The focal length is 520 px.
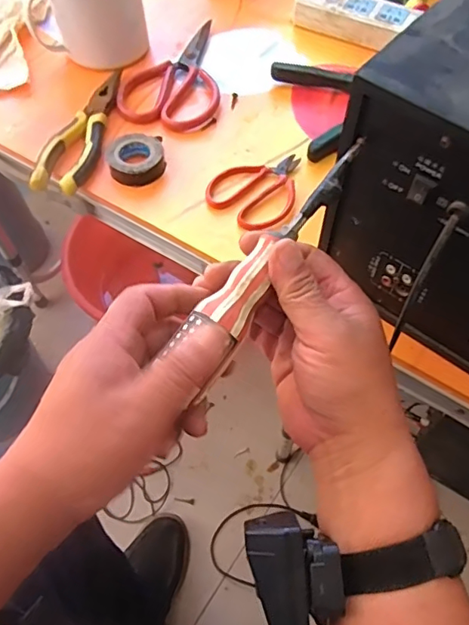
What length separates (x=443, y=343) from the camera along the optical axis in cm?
40.3

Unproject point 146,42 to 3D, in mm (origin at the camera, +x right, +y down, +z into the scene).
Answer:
(-101, -309, 627)

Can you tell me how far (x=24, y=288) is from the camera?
792 mm

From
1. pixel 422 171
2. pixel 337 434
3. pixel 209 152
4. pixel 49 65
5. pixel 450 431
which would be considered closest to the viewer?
pixel 337 434

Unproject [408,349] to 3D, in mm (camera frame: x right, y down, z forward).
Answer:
(142, 30, 416)

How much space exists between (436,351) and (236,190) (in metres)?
0.240

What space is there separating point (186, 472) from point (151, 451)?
27.15 inches

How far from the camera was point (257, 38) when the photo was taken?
2.093 ft

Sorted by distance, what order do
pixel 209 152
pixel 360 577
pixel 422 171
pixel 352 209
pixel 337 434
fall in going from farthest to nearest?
pixel 209 152
pixel 352 209
pixel 422 171
pixel 337 434
pixel 360 577

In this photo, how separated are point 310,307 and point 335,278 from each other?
40 millimetres

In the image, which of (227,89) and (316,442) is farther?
(227,89)

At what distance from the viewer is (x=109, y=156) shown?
0.523 m

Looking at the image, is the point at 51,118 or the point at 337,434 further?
the point at 51,118

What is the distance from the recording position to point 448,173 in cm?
30.4

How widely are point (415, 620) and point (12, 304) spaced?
701mm

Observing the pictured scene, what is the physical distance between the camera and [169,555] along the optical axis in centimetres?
78.2

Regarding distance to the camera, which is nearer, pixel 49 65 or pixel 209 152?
pixel 209 152

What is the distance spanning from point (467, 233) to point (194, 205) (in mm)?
263

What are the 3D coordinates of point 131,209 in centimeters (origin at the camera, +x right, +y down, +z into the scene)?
(-9.9, -9.8, 51.4)

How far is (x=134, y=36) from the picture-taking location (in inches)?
24.19

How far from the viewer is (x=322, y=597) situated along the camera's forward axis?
0.805 ft

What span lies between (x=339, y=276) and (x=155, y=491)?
0.698 meters

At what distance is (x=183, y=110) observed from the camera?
0.574m
